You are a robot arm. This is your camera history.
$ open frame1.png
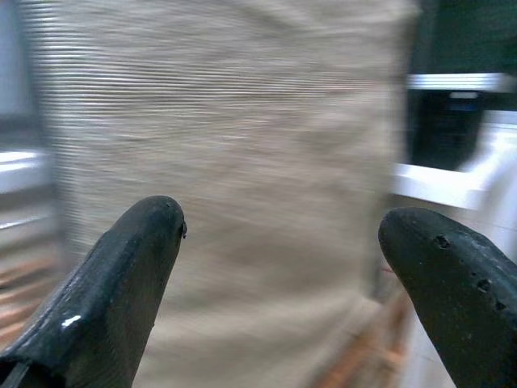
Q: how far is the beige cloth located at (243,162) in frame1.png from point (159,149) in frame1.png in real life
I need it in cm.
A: Approximately 4.3 cm.
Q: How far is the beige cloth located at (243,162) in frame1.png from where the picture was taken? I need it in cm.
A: Approximately 16.1 cm.
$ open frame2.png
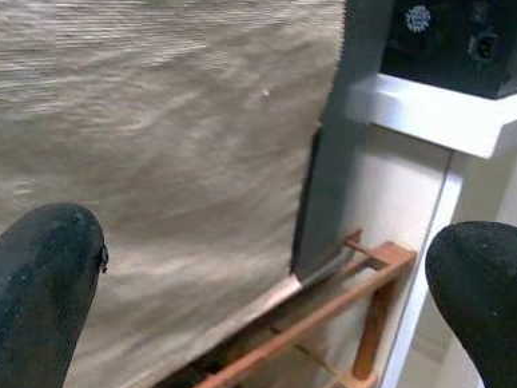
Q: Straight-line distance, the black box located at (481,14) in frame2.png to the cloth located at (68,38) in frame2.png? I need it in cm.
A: Approximately 50.5 cm.
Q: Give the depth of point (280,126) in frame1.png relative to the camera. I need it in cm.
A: Approximately 17.3 cm.
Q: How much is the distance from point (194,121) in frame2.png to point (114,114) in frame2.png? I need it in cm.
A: Approximately 5.3 cm.
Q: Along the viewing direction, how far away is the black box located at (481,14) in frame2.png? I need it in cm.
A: Approximately 58.4 cm.
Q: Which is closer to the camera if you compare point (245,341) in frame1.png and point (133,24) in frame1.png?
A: Point (133,24) in frame1.png.
